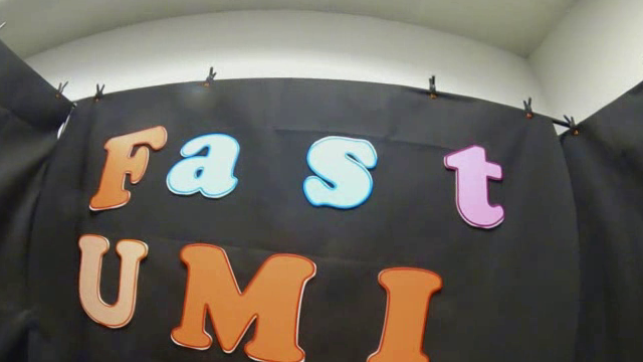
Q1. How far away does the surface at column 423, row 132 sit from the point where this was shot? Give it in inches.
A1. 37.7

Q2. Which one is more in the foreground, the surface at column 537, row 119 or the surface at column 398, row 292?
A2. surface at column 398, row 292

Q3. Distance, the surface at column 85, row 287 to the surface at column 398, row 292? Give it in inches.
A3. 37.6

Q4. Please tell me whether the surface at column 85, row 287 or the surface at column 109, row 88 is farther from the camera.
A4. surface at column 109, row 88

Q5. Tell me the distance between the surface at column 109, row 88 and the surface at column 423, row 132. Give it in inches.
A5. 56.2

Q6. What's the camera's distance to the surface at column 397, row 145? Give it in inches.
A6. 36.7

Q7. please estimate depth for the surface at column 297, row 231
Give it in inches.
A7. 32.0

